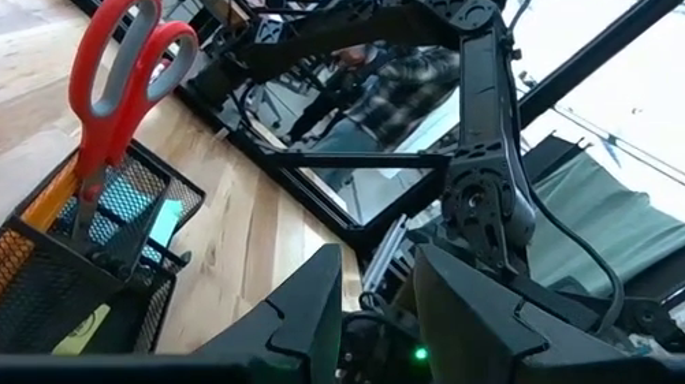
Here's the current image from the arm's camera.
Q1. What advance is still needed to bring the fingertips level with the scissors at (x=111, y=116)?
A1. 12.5 cm

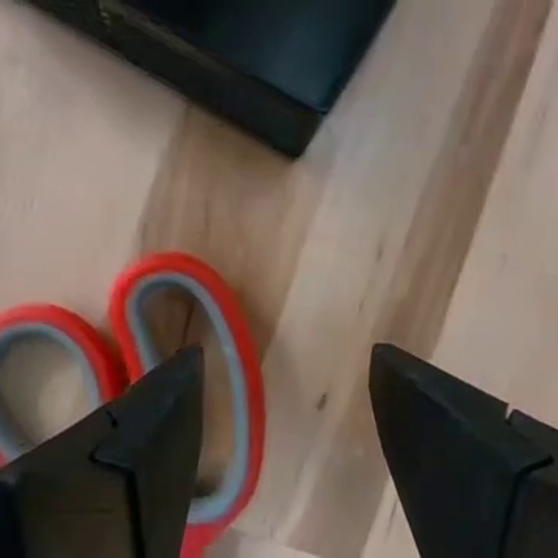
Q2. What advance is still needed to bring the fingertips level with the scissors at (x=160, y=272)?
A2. 2.1 cm

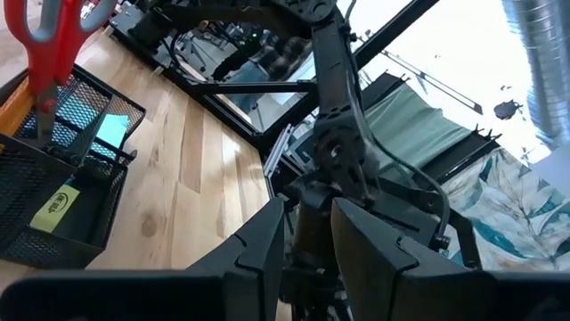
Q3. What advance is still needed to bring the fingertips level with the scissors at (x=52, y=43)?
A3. 10.2 cm

